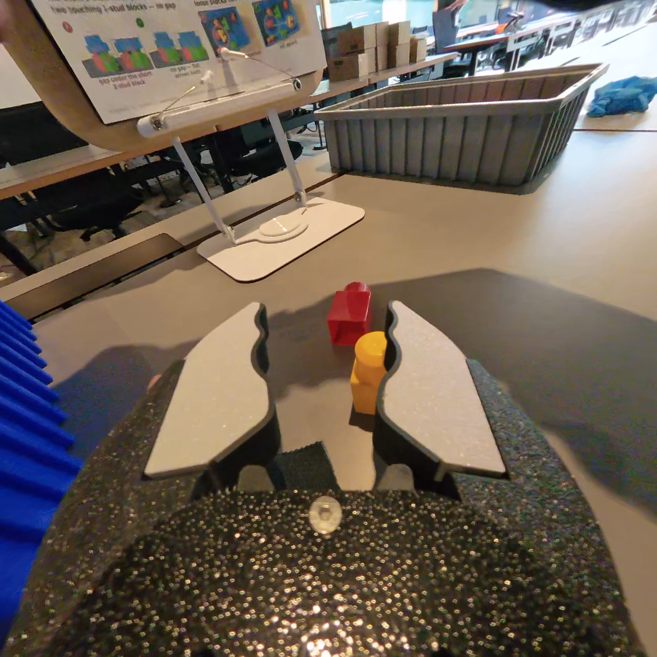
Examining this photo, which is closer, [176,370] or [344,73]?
[176,370]

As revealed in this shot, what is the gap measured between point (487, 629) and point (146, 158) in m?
2.904

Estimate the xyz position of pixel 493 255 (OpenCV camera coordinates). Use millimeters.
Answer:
(180, -79, 299)

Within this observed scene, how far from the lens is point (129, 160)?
213.1 centimetres

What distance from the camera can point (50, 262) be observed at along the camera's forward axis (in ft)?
7.873

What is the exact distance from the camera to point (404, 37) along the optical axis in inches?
86.51

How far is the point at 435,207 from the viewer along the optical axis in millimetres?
402

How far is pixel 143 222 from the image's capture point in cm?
281.1

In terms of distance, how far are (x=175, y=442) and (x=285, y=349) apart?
0.606 ft

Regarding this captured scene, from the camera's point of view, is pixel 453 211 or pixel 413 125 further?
pixel 413 125

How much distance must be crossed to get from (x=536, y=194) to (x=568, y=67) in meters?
0.294

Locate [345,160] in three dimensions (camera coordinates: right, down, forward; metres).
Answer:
(0.035, -0.352, 0.577)

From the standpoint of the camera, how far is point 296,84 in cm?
36.3

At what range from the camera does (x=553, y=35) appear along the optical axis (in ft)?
11.776

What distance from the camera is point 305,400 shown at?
20.9cm

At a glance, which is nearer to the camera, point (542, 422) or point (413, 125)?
point (542, 422)

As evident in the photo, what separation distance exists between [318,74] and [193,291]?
1.162 ft

